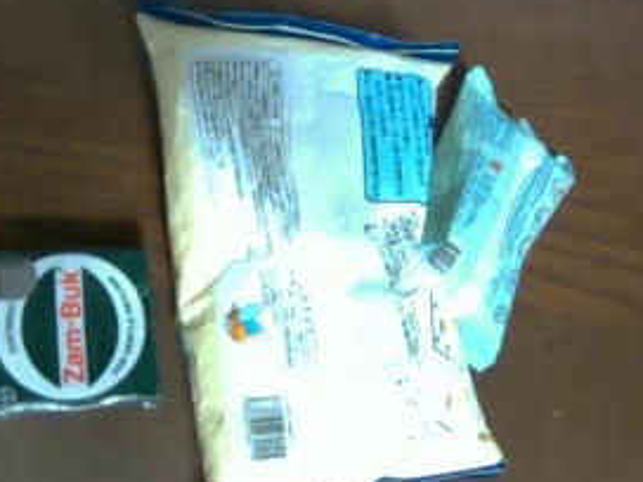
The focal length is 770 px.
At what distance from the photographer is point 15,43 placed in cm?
33.2

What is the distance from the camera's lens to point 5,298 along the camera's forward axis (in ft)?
0.942

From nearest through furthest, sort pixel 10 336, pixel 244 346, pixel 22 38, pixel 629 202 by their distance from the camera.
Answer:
pixel 10 336, pixel 244 346, pixel 22 38, pixel 629 202

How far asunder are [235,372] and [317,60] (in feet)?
0.420

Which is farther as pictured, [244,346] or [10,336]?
[244,346]

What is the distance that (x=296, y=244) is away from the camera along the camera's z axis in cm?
30.3

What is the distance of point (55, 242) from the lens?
32.1 cm

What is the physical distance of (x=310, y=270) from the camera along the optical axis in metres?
0.304

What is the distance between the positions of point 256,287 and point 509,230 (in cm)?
12.9

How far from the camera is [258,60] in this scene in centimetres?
30.2

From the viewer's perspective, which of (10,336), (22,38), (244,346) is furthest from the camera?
(22,38)

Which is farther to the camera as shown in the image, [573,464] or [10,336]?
[573,464]

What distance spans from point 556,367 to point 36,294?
9.98 inches

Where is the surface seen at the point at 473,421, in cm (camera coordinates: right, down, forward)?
(6.4, 7.6, 32.1)

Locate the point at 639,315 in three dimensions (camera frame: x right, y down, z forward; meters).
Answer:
(0.174, 0.041, 0.415)

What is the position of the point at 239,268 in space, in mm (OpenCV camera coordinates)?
(-32, 11, 308)

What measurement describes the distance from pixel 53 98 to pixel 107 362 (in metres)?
0.119

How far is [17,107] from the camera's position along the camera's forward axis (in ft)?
1.073

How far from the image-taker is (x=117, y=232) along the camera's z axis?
33.1 centimetres

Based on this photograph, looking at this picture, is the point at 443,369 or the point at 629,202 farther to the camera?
the point at 629,202

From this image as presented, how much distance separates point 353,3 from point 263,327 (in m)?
0.180

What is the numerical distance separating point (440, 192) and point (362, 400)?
10.6cm

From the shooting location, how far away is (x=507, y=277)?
362 mm
